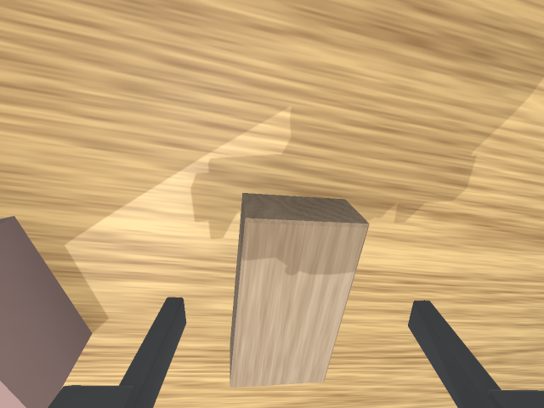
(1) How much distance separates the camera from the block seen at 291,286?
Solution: 11.3 cm
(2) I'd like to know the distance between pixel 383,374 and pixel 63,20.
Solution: 25.6 cm
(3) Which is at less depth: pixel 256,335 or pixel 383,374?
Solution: Pixel 256,335
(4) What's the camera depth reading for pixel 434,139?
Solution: 12.6 cm
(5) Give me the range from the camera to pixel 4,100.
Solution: 9.7 cm
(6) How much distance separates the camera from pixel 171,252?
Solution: 13.1 cm
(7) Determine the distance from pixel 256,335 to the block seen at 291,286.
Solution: 3.0 cm
